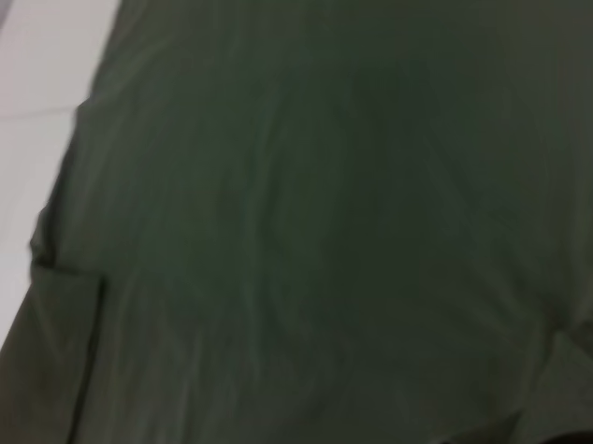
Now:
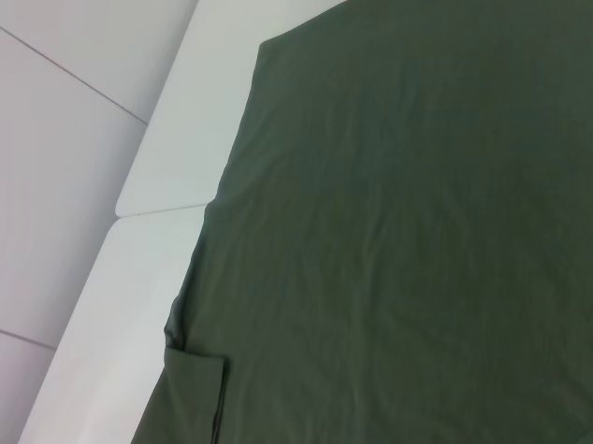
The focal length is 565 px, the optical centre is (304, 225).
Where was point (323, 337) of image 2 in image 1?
[211, 247]
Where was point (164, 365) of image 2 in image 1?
[30, 284]
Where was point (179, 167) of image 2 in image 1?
[40, 65]
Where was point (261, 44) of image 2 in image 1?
out of view
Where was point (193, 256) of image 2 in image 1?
[59, 165]
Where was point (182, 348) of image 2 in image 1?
[51, 264]
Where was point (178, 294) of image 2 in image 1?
[44, 207]
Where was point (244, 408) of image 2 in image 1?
[124, 326]
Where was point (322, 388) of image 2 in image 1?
[210, 299]
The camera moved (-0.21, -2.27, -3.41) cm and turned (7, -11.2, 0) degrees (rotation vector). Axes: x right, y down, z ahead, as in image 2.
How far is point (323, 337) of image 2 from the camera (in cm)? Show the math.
Same point in image 1: (211, 247)
Lens distortion: small
With the camera's turn undone = (211, 247) rotated by (-7, 11.2, 0) degrees = (322, 316)
Disparity in y = 316 - 337 = -21 px
Pixels from centre = 316 - 225 = 91 px
Depth = (focal length · move down - pixels from centre · move ahead) / disparity = (565 · (-2.27) - 91 · (-3.41)) / (-21) = (-1282.55 - (-310.31)) / (-21) = -972.24 / (-21) = 46.3 cm
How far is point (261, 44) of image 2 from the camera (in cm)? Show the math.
Same point in image 1: out of view, so can't triangulate
Depth by eye ≈ 77.7 cm
